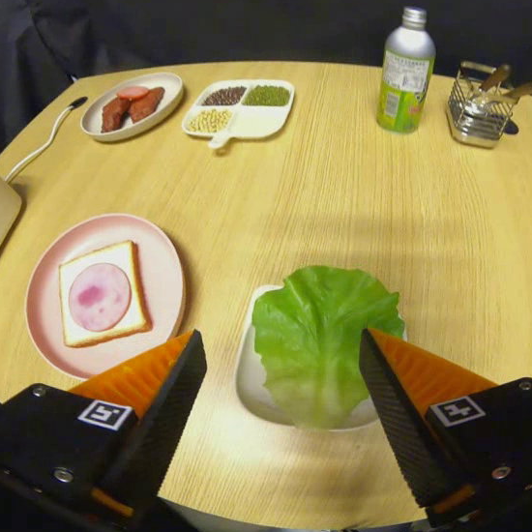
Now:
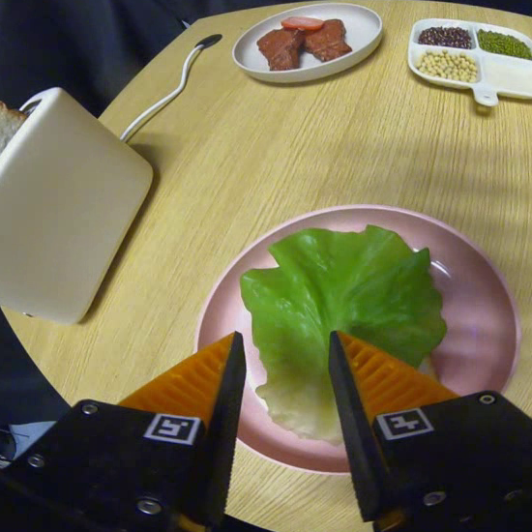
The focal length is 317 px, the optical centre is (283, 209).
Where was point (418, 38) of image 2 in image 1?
[203, 100]
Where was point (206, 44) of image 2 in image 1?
[75, 105]
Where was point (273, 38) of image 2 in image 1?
[111, 105]
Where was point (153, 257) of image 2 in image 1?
[16, 258]
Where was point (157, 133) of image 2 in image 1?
[29, 176]
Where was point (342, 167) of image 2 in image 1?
[122, 197]
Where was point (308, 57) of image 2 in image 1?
[128, 120]
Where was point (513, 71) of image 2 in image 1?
[258, 117]
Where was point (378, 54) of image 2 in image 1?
[173, 115]
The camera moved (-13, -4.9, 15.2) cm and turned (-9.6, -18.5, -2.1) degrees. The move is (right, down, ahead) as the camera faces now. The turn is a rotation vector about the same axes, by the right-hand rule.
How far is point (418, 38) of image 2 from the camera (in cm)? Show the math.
Same point in image 1: (203, 100)
Lens distortion: too large to triangulate
Depth by eye ≈ 30.2 cm
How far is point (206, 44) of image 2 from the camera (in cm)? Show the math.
Same point in image 1: (75, 105)
Lens distortion: too large to triangulate
Depth by eye ≈ 49.3 cm
